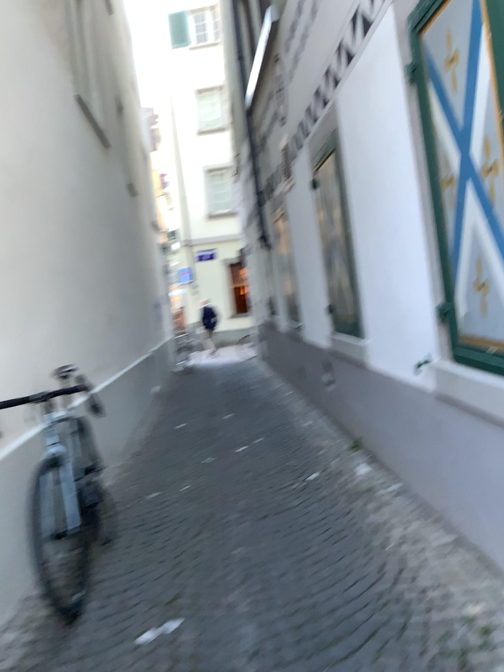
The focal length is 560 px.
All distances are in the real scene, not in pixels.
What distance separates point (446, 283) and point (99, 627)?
2070mm

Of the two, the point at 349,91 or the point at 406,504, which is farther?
the point at 349,91

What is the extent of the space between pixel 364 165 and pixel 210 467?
265 centimetres

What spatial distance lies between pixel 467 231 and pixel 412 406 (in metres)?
1.20

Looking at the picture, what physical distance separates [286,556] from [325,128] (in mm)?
3035

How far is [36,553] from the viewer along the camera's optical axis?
2.70 metres

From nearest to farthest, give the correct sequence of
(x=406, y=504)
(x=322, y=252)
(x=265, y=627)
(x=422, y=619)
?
(x=422, y=619) → (x=265, y=627) → (x=406, y=504) → (x=322, y=252)

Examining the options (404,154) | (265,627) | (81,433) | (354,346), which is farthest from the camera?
(354,346)

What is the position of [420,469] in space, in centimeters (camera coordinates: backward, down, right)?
(-305, 77, 92)

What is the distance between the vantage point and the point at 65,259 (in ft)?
14.0

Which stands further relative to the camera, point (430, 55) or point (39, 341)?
point (39, 341)

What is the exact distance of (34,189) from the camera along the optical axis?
3625 millimetres

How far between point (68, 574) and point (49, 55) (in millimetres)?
3967

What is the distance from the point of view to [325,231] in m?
4.55

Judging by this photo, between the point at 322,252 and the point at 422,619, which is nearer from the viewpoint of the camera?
the point at 422,619

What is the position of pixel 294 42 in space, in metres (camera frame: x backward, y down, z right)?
(-4.71, -2.42, 0.36)

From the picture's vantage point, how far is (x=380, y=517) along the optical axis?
3086 millimetres

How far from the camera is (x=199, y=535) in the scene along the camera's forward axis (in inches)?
128

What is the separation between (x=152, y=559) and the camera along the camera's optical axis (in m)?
2.98

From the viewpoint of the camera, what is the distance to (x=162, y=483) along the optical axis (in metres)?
4.26

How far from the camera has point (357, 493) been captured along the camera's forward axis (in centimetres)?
352

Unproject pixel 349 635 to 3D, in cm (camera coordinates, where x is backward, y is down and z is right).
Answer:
(-210, 115, 37)

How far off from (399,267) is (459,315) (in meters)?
0.71
